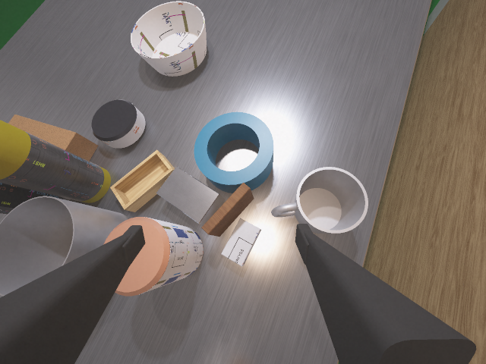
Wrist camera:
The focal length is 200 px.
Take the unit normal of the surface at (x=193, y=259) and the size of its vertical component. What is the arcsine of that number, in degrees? 0
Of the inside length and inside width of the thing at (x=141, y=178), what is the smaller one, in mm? 38
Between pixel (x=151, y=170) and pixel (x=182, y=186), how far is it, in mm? 88
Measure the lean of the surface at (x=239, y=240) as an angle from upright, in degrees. 90
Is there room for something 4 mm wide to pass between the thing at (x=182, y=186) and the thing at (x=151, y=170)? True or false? true
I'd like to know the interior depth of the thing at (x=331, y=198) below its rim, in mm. 67
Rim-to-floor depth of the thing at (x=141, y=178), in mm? 21
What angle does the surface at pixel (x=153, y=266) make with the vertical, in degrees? 90
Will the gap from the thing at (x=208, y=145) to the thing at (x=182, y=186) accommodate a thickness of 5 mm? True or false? true
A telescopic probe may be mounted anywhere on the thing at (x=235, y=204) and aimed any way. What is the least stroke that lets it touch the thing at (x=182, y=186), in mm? 14
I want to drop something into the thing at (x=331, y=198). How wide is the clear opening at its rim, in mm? 70
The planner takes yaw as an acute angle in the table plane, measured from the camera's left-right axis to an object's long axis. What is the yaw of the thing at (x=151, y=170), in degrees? 41
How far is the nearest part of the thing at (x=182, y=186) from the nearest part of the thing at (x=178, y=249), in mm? 15
